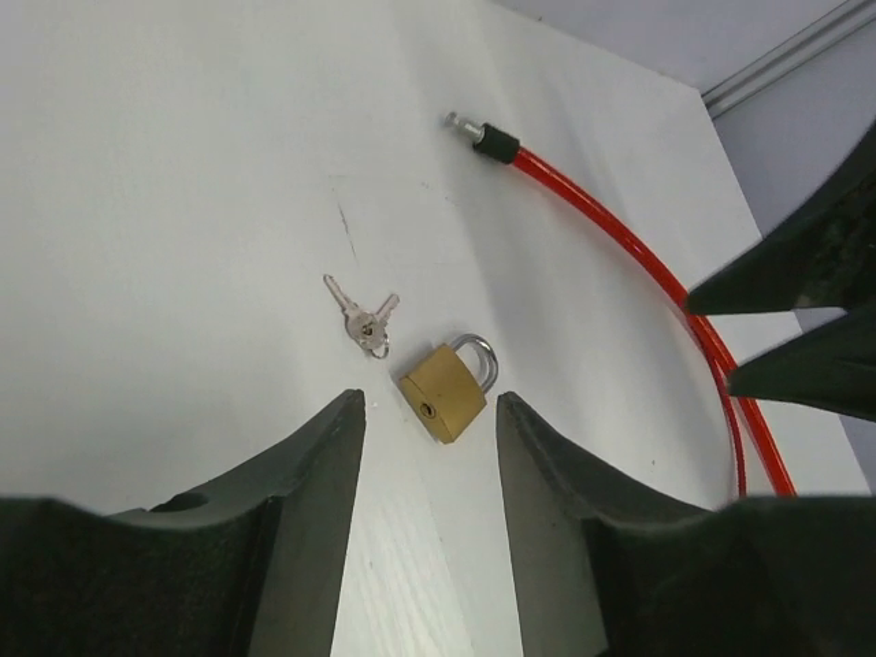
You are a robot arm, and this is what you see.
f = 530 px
Tell me how far into the scene the brass padlock at pixel column 445, row 396 sits, measured from the camera. Report lengths in millimetres. Reply in plain English. -> The distance between the lens and the brass padlock at pixel column 445, row 396 is 241 mm.
Please tell me the depth of the small silver key at pixel column 366, row 327 as seen from the camera. Report lengths in millimetres. Reply in plain English. -> The depth at the small silver key at pixel column 366, row 327 is 237 mm.
Would you mind estimating how wide the brass padlock at pixel column 445, row 396 is, in millimetres? Reply in plain English. -> The true width of the brass padlock at pixel column 445, row 396 is 36 mm.
